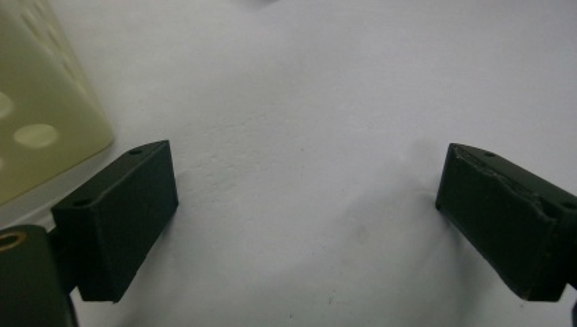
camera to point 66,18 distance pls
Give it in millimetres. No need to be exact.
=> Estimated at 132 mm.
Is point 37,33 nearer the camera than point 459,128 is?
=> Yes
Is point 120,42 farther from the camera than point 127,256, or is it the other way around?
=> Point 120,42, I'd say.
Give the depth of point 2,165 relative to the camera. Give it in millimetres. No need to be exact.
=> Close to 84 mm.
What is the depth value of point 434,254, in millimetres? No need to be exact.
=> Looks like 93 mm.
